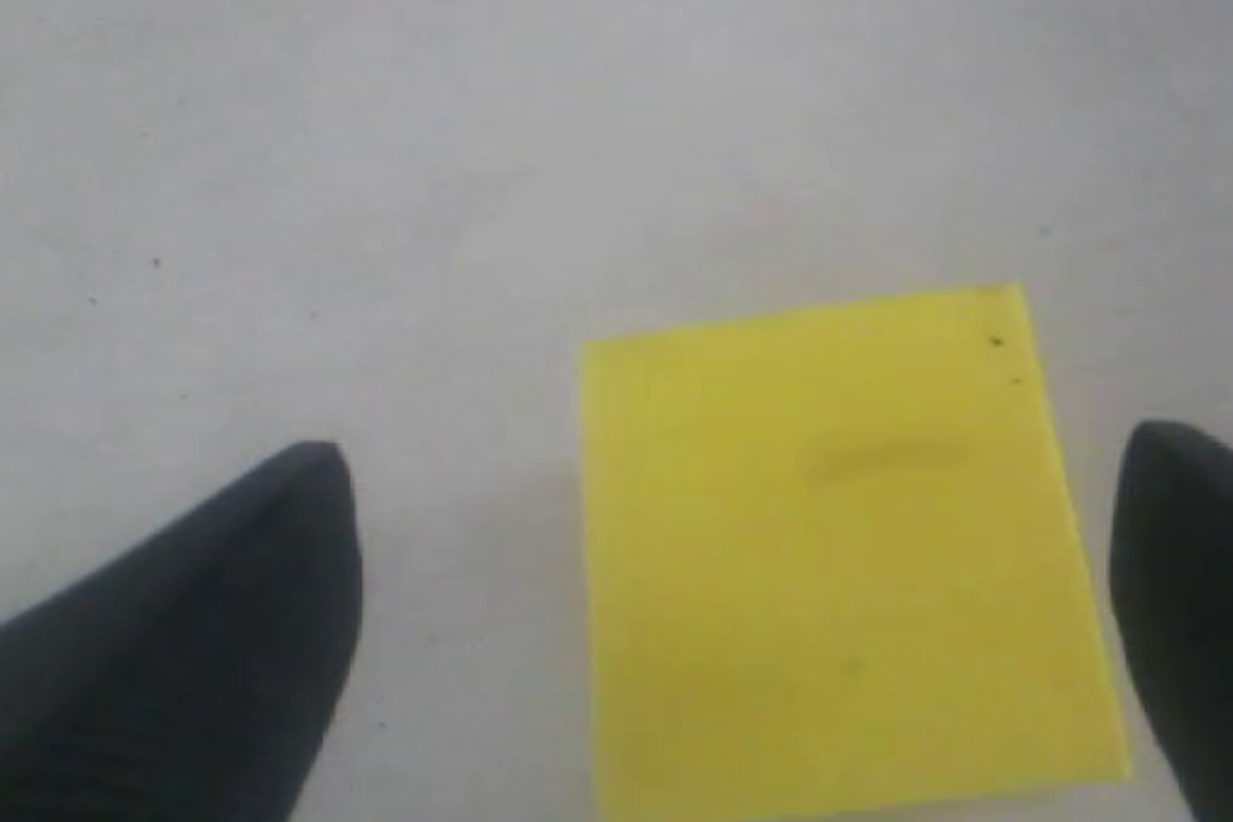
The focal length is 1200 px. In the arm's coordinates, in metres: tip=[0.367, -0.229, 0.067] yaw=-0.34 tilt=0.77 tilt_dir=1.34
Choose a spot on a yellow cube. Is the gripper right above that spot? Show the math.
Yellow cube: pixel (842, 605)
Where the gripper would land: (773, 604)
Gap right in the picture ≈ 0.009 m
Gap up in the picture ≈ 0.000 m
Picture right, in the arm's axes = (cos(yaw), sin(yaw)) = (cos(-0.34), sin(-0.34)) = (0.943, -0.333)
Picture up, in the arm's axes = (-sin(yaw), cos(yaw)) = (0.333, 0.943)
Move = gap right * picture right + gap up * picture up = 0.009 * (0.943, -0.333) + 0.000 * (0.333, 0.943) = (0.008, -0.003) m
Target = tip + move = (0.367, -0.229) + (0.008, -0.003) = (0.375, -0.232) m
Length of the move = sqrt(0.008^2 + (-0.003)^2) = 0.009 m
Lined up (within 0.02 m)? 0.009 < 0.02, so yes
